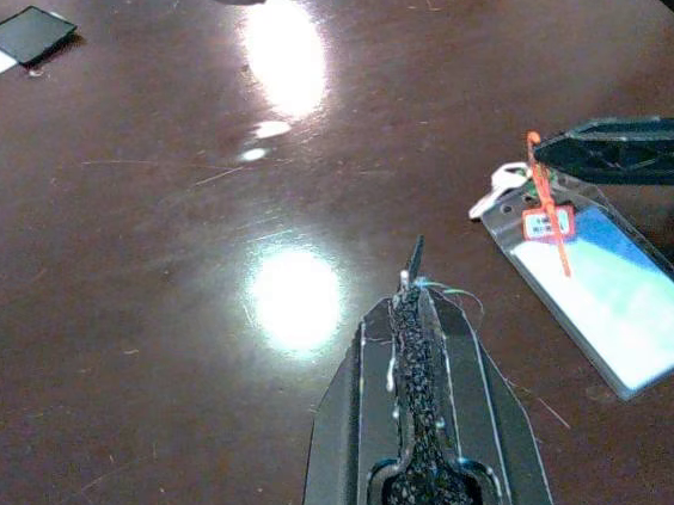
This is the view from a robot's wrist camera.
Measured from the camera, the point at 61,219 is 0.317 m away.
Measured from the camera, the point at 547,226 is 0.268 m away.
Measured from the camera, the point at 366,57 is 0.374 m away.
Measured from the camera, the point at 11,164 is 0.355 m away.
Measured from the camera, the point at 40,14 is 0.479 m away.
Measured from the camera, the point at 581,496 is 0.199 m away.
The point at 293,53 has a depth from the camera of 0.391 m.
